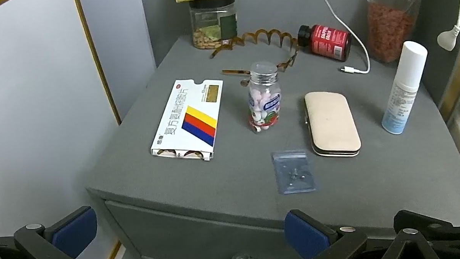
<question>Considering only width, is the candy jar at pixel (x=263, y=89) too wide to pass between fingers opened to 70mm?</question>
<answer>no</answer>
<question>In image coordinates, is the candy jar at pixel (x=263, y=89) located right or left of the beige case at pixel (x=334, y=132)?</question>
<answer>left</answer>
<question>Compared with the candy jar at pixel (x=263, y=89), is the beige case at pixel (x=334, y=132) down or up in the picture?</question>
<answer>down</answer>
